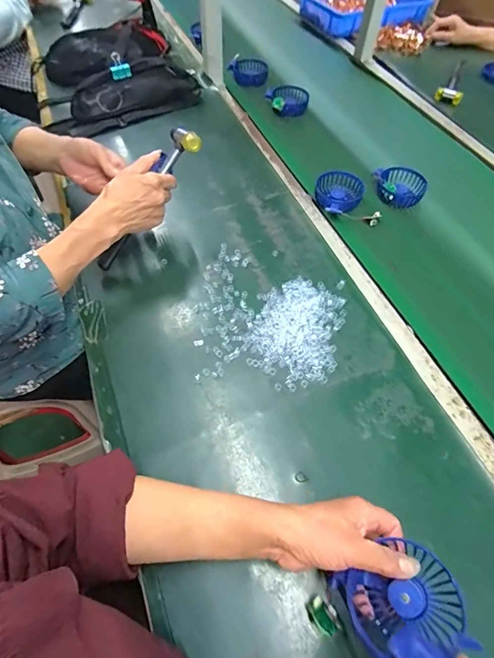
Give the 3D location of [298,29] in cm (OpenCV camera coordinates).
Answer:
(16.9, -98.4, 122.6)

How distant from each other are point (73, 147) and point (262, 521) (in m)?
0.611

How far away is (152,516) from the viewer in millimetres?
368

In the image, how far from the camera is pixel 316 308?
55.7 centimetres

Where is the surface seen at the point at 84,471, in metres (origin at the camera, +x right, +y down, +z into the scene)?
(-0.164, 0.144, 0.377)

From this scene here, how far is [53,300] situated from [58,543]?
0.300 meters

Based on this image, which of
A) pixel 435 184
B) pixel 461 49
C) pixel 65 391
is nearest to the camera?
pixel 65 391

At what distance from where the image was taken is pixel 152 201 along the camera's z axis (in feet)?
1.726

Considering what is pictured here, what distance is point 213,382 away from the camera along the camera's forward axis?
0.503m

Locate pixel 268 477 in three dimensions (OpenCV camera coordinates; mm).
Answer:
(25, 174, 437)

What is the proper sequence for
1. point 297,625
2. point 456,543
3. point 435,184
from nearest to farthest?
point 297,625
point 456,543
point 435,184

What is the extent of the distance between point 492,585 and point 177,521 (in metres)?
0.332

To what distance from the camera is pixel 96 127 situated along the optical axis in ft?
2.722

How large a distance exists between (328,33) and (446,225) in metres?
0.742

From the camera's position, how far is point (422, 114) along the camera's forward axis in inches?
34.64

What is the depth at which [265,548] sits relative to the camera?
0.335 m

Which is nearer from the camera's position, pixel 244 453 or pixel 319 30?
pixel 244 453

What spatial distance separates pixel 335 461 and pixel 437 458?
123mm

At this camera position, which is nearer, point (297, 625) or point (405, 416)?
point (297, 625)

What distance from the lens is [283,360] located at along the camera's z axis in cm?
51.2

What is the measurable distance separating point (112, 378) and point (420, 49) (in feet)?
4.051

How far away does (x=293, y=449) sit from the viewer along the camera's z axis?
1.494 feet
